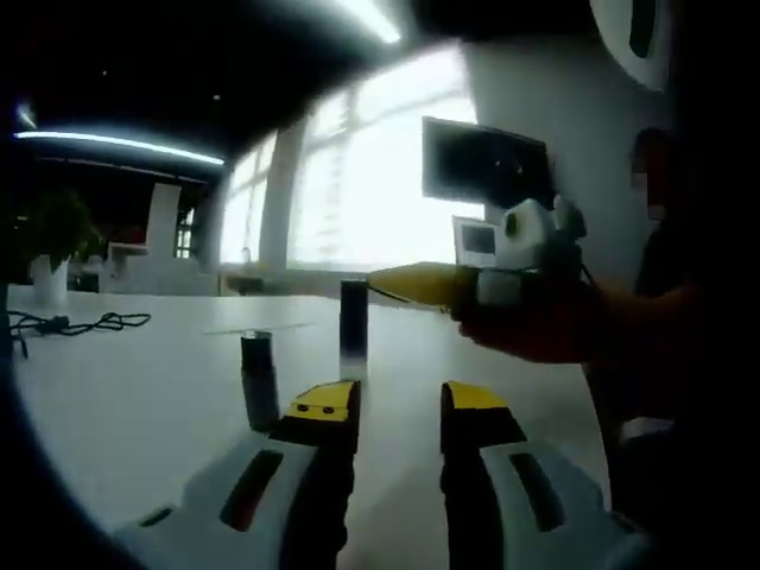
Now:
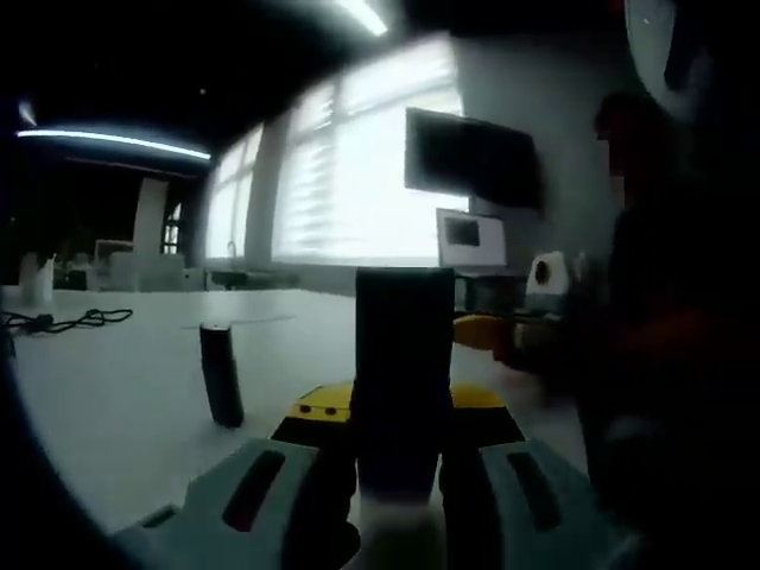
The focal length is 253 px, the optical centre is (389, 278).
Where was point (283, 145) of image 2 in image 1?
[298, 152]
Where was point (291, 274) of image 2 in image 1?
[306, 281]
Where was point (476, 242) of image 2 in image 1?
[492, 250]
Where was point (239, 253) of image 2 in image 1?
[253, 258]
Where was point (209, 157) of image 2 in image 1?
[222, 162]
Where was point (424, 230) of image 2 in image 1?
[440, 238]
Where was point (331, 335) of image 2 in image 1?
hidden
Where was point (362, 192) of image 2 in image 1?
[378, 200]
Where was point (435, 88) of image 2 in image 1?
[449, 96]
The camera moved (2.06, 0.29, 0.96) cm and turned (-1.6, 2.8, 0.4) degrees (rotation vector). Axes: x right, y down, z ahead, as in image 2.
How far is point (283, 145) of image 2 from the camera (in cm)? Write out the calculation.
In image 1: (298, 152)
Lens distortion: too large to triangulate
Depth by eye ~ 208.8 cm
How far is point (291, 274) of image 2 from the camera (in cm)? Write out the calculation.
In image 1: (306, 281)
Lens distortion: small
With the camera's turn undone = (306, 281) rotated by (1.6, -2.8, -0.4) degrees = (292, 275)
Parallax in x = 292 - 291 = 1 px, too small to triangulate
Depth by eye ~ 195.9 cm
